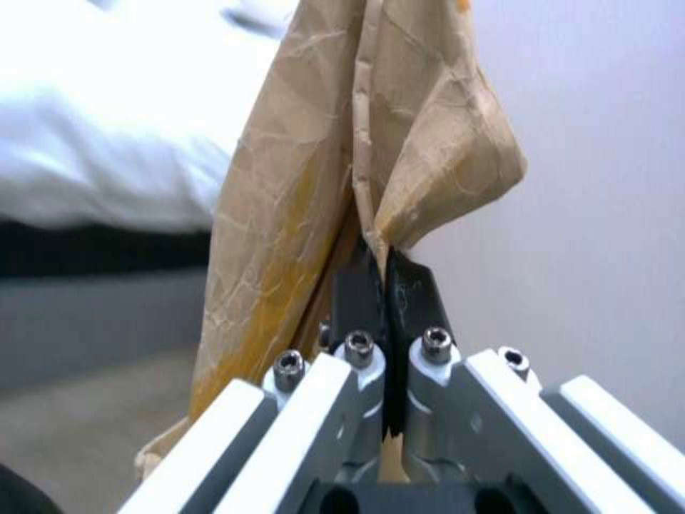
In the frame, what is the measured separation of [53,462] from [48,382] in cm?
14.9

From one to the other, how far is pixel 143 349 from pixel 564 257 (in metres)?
1.020

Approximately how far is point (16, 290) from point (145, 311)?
260 mm

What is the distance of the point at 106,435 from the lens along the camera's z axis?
2.606ft

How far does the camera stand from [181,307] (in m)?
0.989

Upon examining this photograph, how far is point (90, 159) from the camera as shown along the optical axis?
2.200 ft

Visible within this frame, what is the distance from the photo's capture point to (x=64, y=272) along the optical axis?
741mm

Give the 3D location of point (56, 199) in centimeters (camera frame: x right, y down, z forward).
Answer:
(-53.0, -8.4, 63.7)

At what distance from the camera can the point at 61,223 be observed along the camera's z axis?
0.665 m

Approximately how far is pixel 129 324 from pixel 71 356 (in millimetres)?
125

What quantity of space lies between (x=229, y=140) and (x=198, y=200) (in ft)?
0.455

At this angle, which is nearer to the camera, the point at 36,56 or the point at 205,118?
the point at 36,56

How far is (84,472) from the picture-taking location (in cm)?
71.3

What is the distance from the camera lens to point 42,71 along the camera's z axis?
61.1 cm

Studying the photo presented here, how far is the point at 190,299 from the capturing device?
1.009 meters

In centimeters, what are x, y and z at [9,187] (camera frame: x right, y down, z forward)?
(-55.7, -9.2, 57.9)

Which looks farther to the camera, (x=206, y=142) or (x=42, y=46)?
(x=206, y=142)

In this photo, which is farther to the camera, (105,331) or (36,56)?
(105,331)

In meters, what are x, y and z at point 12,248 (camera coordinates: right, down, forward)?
(-0.619, -0.016, 0.649)

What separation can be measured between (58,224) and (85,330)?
23.6cm

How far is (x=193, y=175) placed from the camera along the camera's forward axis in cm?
84.8
